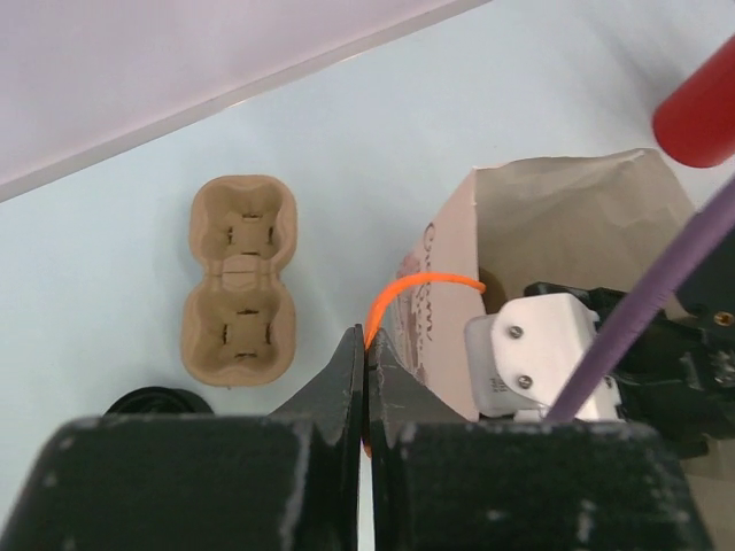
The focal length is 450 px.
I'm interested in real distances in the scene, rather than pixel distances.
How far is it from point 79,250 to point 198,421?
571 millimetres

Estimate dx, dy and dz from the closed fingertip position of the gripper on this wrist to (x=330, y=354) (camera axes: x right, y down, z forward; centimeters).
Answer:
(-4.3, 6.3, 33.4)

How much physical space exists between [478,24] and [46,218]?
0.59 metres

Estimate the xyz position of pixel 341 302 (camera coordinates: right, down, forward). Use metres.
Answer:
(-0.033, 0.026, 0.498)

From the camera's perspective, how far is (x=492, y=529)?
0.03 m

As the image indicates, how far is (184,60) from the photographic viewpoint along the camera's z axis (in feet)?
1.66

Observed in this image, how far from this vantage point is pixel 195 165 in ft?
1.76

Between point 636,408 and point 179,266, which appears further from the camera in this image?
point 179,266

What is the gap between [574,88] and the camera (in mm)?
578

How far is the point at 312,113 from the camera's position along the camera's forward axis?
22.04 inches

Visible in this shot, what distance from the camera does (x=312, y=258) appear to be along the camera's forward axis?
1.675 feet

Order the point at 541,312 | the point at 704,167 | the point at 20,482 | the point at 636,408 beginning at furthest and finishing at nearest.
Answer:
the point at 704,167, the point at 20,482, the point at 636,408, the point at 541,312

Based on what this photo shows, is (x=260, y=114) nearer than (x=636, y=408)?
No

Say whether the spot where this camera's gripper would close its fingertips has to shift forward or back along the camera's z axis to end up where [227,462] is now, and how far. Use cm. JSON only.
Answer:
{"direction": "back", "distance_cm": 11.7}

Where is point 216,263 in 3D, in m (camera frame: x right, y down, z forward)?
(-0.154, -0.016, 0.446)

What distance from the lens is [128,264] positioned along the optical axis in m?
0.50

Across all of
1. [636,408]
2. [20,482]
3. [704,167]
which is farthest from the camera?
[704,167]

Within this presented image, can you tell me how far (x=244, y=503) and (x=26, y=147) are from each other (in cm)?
63.7

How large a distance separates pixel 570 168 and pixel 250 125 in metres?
0.41

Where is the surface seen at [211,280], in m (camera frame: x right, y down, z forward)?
(-0.157, 0.001, 0.441)

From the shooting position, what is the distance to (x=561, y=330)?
17.8 cm

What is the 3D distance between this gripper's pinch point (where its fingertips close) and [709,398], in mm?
155

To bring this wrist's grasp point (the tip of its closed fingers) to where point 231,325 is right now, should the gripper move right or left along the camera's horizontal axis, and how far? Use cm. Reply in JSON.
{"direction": "left", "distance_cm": 14.4}

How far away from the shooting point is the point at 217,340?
452 millimetres

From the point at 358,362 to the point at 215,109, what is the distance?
54.7 cm

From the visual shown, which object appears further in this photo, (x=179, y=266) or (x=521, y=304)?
(x=179, y=266)

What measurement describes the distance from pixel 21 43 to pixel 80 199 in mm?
169
